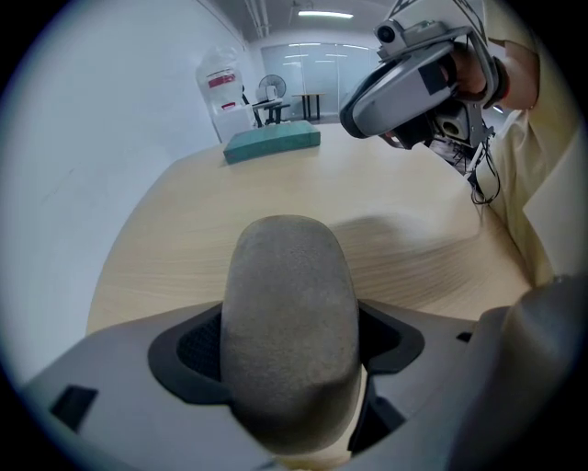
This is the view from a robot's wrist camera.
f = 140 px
At which pixel can you see a smooth grey stone, and how far away, in m? Write can't see it for anything that's not in the picture.
<289, 304>, 0.060 meters
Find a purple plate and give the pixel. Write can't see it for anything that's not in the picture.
can't see it
